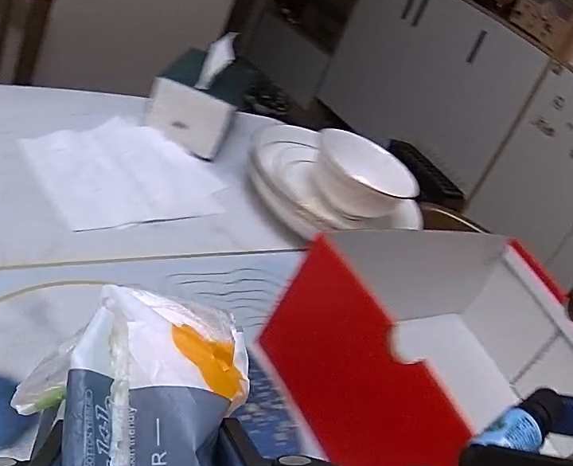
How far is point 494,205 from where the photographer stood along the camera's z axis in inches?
86.81

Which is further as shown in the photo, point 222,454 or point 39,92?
point 39,92

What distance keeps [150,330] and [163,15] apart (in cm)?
137.6

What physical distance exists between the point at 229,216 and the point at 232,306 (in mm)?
131

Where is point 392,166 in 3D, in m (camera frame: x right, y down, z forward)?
(0.118, -0.073, 0.649)

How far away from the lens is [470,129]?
2273 millimetres

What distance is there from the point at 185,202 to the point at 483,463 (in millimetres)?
418

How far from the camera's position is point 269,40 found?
3.17 metres

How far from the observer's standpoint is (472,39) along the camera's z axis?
2243 millimetres

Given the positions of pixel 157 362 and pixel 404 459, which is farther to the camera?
pixel 404 459

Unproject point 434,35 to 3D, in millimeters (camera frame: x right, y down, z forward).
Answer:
(650, -822, 2371)

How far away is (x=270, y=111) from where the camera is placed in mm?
2897

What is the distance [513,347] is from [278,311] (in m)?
0.28

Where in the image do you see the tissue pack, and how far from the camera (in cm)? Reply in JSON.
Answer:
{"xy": [153, 463], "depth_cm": 10.9}

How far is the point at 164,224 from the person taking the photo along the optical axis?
52.8cm

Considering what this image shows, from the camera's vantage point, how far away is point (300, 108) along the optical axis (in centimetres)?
303.4

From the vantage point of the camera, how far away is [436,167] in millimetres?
2403

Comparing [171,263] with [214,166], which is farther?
[214,166]
